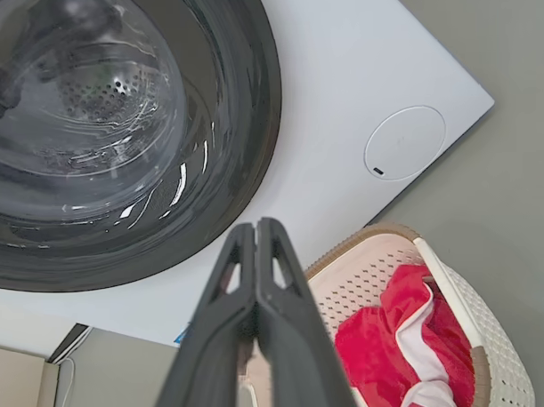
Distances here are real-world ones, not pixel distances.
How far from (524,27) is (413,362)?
50.9 centimetres

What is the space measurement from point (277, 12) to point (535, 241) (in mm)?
381

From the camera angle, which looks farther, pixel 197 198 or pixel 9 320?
pixel 9 320

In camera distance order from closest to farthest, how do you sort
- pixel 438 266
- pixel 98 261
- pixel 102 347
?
pixel 438 266 < pixel 98 261 < pixel 102 347

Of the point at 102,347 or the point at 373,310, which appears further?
the point at 102,347

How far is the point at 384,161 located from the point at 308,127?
0.135m

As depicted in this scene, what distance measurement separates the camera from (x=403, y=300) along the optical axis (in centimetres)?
45.8

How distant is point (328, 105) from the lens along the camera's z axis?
1.761 ft

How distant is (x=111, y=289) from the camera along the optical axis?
0.632 meters

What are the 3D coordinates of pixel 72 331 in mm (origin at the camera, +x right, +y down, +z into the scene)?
(-714, 455, 1532)

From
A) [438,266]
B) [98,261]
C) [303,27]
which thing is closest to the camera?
[438,266]

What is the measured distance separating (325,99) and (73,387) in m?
1.387

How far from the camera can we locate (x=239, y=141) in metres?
0.507

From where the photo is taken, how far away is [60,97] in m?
0.480

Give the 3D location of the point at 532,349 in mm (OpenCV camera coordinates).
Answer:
(265, 149, 458)

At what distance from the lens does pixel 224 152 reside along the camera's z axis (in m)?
0.512

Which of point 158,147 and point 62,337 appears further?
point 62,337

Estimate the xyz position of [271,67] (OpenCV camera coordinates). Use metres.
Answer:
(-0.002, -0.145, 0.464)

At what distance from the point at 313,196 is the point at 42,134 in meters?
0.359

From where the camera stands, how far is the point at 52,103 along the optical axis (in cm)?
48.2

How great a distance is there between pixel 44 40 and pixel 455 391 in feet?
1.709

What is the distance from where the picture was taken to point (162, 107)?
0.499 m

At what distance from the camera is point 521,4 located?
2.141 feet
